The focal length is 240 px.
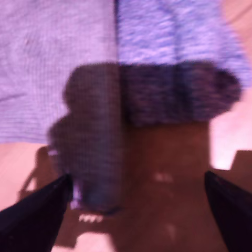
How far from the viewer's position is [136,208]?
0.470 ft

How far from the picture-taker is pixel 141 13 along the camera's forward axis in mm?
145

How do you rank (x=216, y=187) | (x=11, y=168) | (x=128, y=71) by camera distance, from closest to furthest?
1. (x=216, y=187)
2. (x=128, y=71)
3. (x=11, y=168)

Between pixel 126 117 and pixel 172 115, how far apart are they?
0.089 feet

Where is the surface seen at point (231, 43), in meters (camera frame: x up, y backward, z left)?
(0.044, -0.128, -0.057)

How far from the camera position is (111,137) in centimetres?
11.6

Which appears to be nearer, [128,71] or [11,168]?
[128,71]

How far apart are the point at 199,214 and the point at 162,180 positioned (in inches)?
1.09

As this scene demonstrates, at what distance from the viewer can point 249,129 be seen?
0.133m

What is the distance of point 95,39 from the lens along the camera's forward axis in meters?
0.130

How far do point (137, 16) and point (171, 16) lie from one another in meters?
0.023

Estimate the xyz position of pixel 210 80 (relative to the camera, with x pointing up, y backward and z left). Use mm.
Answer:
(23, -121, -43)

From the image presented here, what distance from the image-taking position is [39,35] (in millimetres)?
142

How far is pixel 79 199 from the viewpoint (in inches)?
5.01

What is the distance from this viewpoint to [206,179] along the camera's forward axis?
13.2cm

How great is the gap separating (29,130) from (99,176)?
0.054 m

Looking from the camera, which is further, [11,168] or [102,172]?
[11,168]

